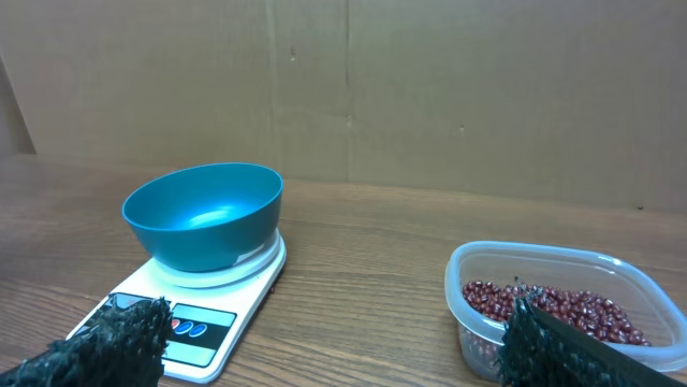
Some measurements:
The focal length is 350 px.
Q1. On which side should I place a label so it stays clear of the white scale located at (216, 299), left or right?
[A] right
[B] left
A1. [A]

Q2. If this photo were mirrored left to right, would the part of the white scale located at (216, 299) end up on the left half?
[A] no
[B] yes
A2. [A]

